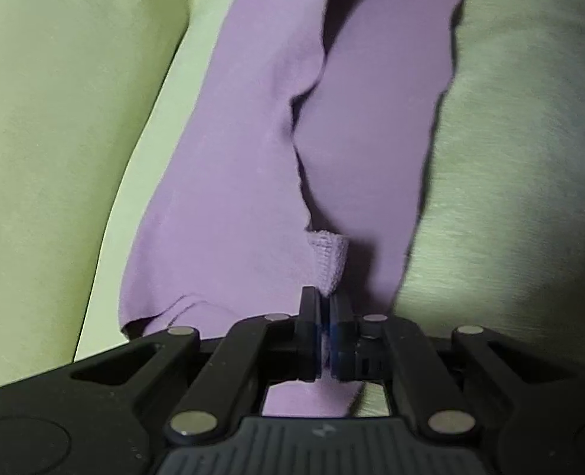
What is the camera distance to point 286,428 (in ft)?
0.209

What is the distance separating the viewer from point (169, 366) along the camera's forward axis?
0.082m

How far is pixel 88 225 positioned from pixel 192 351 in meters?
0.604

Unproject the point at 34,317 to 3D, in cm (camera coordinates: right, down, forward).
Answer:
(-39.7, 13.1, 58.8)

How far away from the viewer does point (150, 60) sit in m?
0.635

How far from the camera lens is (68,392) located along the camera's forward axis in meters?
0.069

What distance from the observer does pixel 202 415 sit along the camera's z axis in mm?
66

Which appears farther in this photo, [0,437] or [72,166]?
[72,166]

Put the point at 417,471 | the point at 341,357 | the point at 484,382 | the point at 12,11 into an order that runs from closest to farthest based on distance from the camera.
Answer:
1. the point at 417,471
2. the point at 484,382
3. the point at 341,357
4. the point at 12,11

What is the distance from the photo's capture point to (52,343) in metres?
0.611

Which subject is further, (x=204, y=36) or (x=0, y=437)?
(x=204, y=36)

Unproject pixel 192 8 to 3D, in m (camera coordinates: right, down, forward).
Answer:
(-0.185, -0.400, 0.691)

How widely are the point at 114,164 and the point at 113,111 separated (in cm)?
8.1

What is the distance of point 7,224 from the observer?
547 millimetres

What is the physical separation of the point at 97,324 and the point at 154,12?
19.34 inches

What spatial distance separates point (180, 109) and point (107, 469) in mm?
521

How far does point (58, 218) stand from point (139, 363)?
59.9 cm

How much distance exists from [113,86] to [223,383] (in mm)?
644

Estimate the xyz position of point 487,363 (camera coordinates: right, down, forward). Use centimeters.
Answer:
(3.7, 2.5, 7.7)

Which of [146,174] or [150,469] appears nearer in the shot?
[150,469]

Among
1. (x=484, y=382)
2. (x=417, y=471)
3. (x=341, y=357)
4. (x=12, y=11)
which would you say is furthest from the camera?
(x=12, y=11)

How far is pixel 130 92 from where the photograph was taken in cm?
62.5

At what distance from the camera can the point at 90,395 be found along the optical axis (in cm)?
6.8
